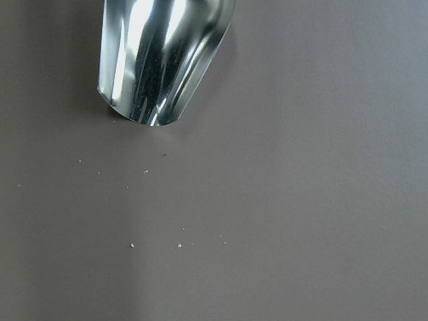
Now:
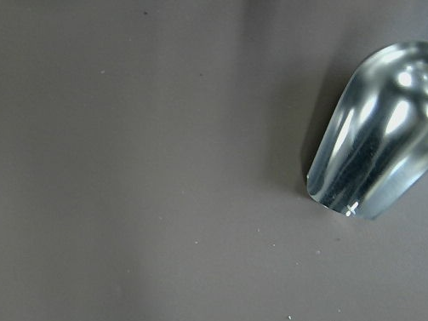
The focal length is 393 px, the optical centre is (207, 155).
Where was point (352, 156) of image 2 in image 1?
[143, 62]
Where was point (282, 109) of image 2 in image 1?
[77, 37]
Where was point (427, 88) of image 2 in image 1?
out of view
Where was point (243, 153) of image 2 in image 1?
[48, 88]
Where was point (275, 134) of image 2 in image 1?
[75, 62]
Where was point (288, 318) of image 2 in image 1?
[132, 246]
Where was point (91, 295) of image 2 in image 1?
out of view
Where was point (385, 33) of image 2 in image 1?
out of view
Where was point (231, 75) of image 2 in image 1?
[19, 15]
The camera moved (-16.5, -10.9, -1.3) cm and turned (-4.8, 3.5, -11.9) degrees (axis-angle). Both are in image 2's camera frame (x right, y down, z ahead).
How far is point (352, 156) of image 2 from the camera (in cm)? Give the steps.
Same point in image 1: (143, 62)
Lens distortion: small
Corrected for the turn = (143, 62) rotated by (4.8, -3.5, 11.9) degrees = (141, 11)
Shift in x = 141 − 352 = -211 px
Pixels from centre = 141 − 207 = -66 px
Depth = (focal length × move right − pixels from centre × move ahead) / shift = (393 × (-16.5) − (-66) × (-1.3)) / (-211) = (-6484.5 − 85.8) / (-211) = -6570.3 / (-211) = 31.1 cm
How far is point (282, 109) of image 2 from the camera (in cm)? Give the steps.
Same point in image 1: (77, 37)
Lens distortion: small
Corrected for the turn = (77, 37) rotated by (4.8, -3.5, 11.9) degrees = (78, -31)
Shift in x = 78 − 282 = -204 px
Pixels from centre = 78 − 207 = -129 px
Depth = (focal length × move right − pixels from centre × move ahead) / shift = (393 × (-16.5) − (-129) × (-1.3)) / (-204) = (-6484.5 − 167.7) / (-204) = -6652.2 / (-204) = 32.6 cm
